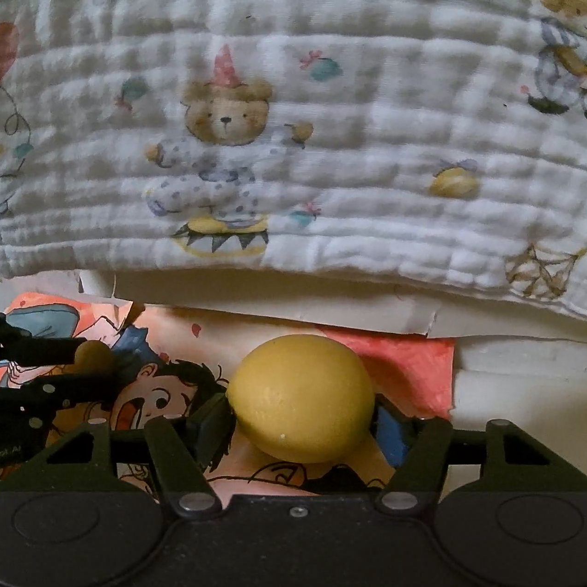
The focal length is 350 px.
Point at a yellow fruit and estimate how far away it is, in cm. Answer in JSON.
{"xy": [301, 395], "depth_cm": 11.9}
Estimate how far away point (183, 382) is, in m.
0.189
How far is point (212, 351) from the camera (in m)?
0.199
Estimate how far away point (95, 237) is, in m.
0.117
